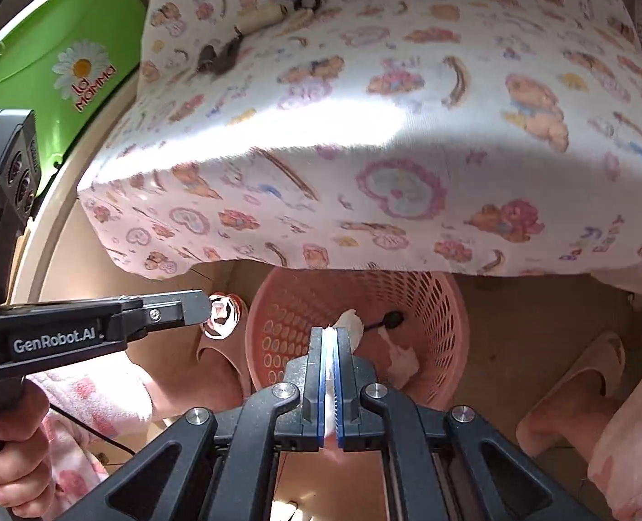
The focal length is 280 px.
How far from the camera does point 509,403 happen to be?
34.2 cm

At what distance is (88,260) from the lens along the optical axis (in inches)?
11.91

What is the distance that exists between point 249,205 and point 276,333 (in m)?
0.229

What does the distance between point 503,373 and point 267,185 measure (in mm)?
466

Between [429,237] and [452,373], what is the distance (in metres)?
0.156

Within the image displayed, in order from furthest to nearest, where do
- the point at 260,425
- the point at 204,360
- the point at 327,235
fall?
the point at 204,360, the point at 327,235, the point at 260,425

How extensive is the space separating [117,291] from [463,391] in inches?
22.99

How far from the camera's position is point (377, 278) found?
40.7 centimetres

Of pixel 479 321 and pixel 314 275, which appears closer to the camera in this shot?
pixel 314 275

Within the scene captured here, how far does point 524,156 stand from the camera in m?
0.069

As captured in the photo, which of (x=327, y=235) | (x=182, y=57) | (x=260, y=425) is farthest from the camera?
(x=182, y=57)

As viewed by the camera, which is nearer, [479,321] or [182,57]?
[182,57]

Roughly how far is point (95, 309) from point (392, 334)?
456 mm

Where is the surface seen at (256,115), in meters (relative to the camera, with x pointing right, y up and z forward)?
(-0.032, 0.070, 0.119)

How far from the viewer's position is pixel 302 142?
10.1 cm

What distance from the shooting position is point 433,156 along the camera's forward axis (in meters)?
0.084

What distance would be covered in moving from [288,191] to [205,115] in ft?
0.269

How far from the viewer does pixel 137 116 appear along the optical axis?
221 mm

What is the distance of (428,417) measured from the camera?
0.222 ft

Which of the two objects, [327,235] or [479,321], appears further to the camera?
[479,321]

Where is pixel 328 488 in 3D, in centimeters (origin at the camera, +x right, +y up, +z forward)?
(0.9, -41.6, 38.6)

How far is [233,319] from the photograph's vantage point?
523mm

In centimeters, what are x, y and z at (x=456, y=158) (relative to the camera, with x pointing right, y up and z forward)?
(4.4, 3.4, 8.0)
